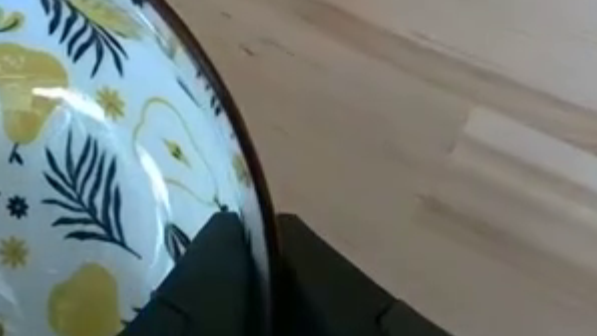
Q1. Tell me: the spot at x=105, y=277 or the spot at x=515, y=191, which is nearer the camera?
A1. The spot at x=105, y=277.

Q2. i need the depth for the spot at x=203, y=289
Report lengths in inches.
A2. About 3 inches.

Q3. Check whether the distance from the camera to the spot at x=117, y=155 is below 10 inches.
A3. Yes.

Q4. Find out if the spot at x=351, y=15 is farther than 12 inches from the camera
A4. No.

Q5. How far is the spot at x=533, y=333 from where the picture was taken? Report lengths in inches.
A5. About 8 inches.

